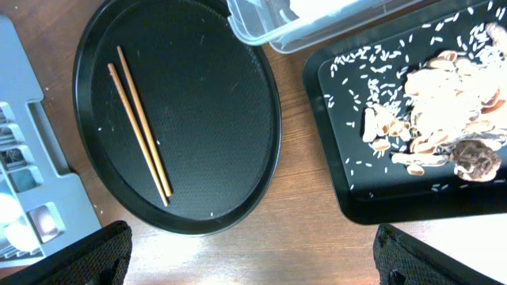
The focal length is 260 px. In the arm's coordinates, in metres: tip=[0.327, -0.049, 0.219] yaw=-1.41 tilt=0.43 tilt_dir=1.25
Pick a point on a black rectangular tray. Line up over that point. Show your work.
Black rectangular tray: pixel (383, 197)
Going straight down, the gripper lands at: (322, 134)
Error right in the picture ~ 0.069 m
Error up in the picture ~ -0.072 m
Picture right, in the arm's axes = (cos(yaw), sin(yaw)) = (cos(-1.41), sin(-1.41)) = (0.160, -0.987)
Picture up, in the arm's axes = (-sin(yaw), cos(yaw)) = (0.987, 0.160)
Move = error right * picture right + error up * picture up = 0.069 * (0.160, -0.987) + (-0.072) * (0.987, 0.160) = (-0.060, -0.080) m
Target = tip + move = (0.327, -0.049) + (-0.060, -0.080) = (0.267, -0.129) m
Distance to move = sqrt((-0.060)**2 + (-0.080)**2) = 0.100 m
Lined up before moving (within 0.02 m)? 0.100 >= 0.02, so no
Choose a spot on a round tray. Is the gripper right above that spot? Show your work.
Round tray: pixel (203, 75)
Going straight down, the gripper lands at: (322, 134)
Error right in the picture ~ -0.161 m
Error up in the picture ~ 0.063 m
Picture right, in the arm's axes = (cos(yaw), sin(yaw)) = (cos(-1.41), sin(-1.41)) = (0.160, -0.987)
Picture up, in the arm's axes = (-sin(yaw), cos(yaw)) = (0.987, 0.160)
Move = error right * picture right + error up * picture up = -0.161 * (0.160, -0.987) + 0.063 * (0.987, 0.160) = (0.036, 0.169) m
Target = tip + move = (0.327, -0.049) + (0.036, 0.169) = (0.363, 0.120) m
Distance to move = sqrt(0.036**2 + 0.169**2) = 0.173 m
Lined up (within 0.02 m)? 0.173 >= 0.02, so no
